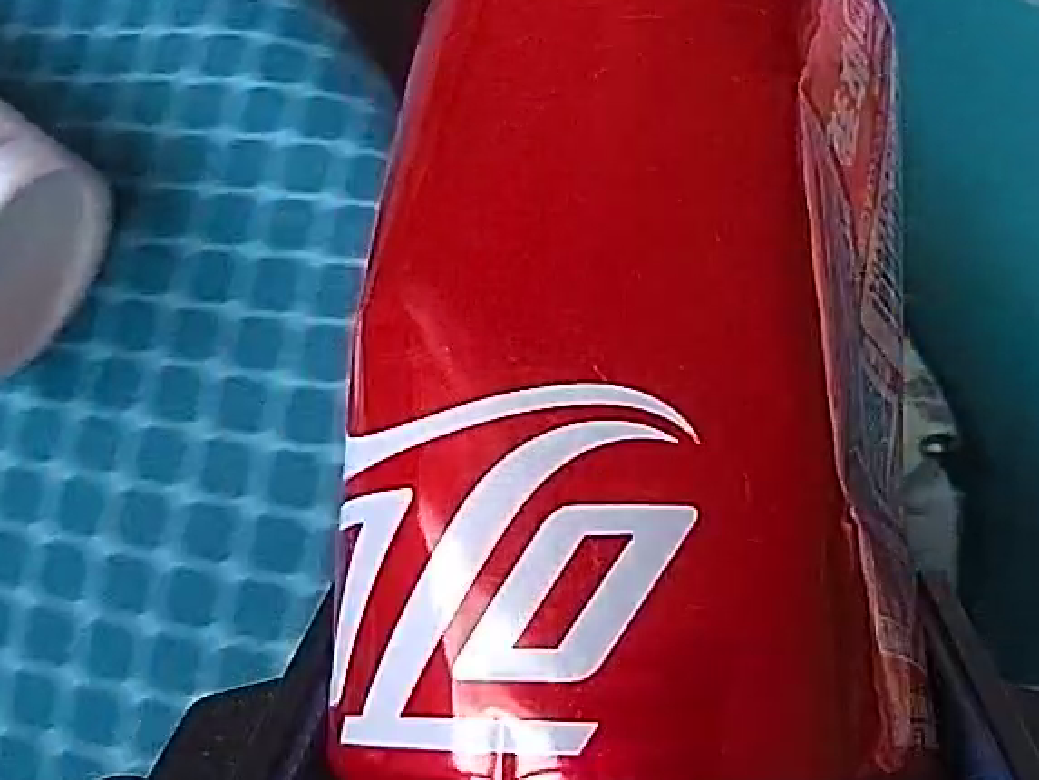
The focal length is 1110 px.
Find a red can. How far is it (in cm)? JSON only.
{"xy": [628, 606], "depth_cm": 8.5}
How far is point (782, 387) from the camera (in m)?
0.094
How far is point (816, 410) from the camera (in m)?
0.095
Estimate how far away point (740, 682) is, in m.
0.083
